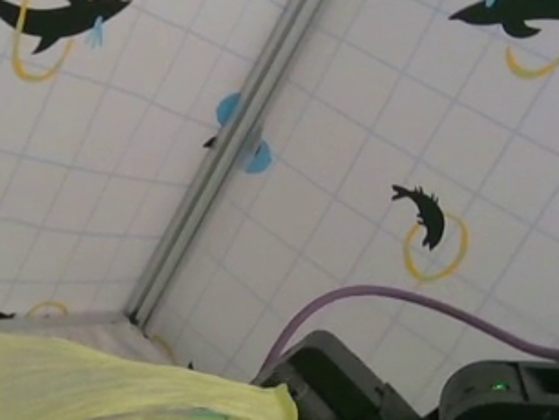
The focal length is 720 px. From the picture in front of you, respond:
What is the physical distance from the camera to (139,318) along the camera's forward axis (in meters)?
0.988

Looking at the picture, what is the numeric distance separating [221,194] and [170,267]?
0.122 m

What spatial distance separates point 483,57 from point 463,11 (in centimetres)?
5.8

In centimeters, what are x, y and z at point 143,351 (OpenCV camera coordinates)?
(-17.0, 17.7, 87.7)

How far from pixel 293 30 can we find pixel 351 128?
0.143m

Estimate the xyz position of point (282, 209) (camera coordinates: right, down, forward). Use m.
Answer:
(0.001, 0.000, 0.928)

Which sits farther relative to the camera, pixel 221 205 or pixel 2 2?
pixel 221 205

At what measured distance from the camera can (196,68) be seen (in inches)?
33.19

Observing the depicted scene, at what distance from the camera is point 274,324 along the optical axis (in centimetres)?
92.0

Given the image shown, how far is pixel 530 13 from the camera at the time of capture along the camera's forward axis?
0.812 m

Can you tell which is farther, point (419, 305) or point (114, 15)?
point (419, 305)

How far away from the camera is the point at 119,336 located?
0.880 m

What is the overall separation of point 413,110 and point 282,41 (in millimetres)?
185

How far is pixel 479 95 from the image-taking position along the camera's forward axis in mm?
829

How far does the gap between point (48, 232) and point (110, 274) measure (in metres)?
0.155

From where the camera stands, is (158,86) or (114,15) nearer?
(114,15)

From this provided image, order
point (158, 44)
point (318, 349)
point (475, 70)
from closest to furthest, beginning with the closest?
point (318, 349), point (158, 44), point (475, 70)

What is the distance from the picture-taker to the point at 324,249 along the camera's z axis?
898mm

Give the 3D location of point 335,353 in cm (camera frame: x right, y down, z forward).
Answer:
(2.9, 7.8, 39.4)

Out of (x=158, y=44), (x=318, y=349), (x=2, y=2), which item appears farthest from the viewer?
(x=158, y=44)

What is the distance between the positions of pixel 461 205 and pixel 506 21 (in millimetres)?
200

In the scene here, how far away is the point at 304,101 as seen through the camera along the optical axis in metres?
0.926

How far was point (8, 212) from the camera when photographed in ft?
2.387
